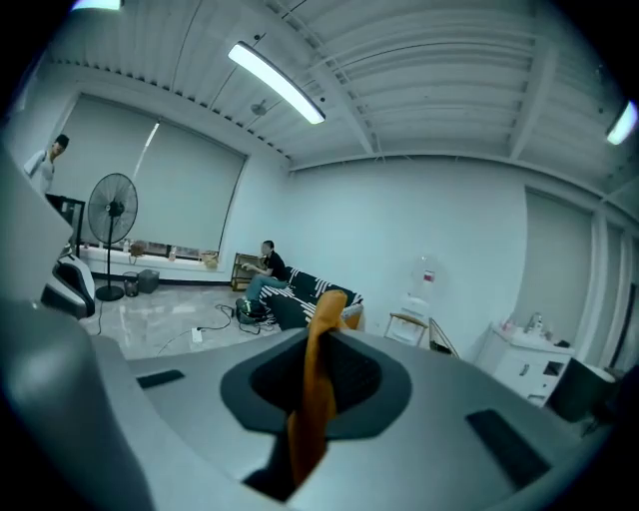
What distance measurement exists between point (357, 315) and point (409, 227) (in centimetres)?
130.4

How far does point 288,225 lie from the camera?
293.9 centimetres

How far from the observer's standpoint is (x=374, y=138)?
175.6cm

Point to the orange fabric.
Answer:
(318, 379)

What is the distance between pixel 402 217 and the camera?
173.6 cm

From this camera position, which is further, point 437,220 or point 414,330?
point 437,220

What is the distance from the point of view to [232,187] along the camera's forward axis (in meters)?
2.452

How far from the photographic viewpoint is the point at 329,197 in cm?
245.2

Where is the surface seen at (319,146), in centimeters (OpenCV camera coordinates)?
(1.8, -184.3, 227.4)

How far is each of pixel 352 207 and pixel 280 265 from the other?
146.1cm

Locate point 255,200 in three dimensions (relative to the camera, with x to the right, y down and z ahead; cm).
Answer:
(-122.8, -101.1, 266.7)

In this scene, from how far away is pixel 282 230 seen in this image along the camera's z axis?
9.927 ft

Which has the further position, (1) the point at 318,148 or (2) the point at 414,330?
(1) the point at 318,148

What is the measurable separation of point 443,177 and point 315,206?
2019 mm

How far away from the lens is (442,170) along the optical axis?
1451 millimetres

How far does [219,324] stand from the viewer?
1.450 m

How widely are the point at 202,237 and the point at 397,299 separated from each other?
125.59 inches

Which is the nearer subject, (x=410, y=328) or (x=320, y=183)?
(x=410, y=328)
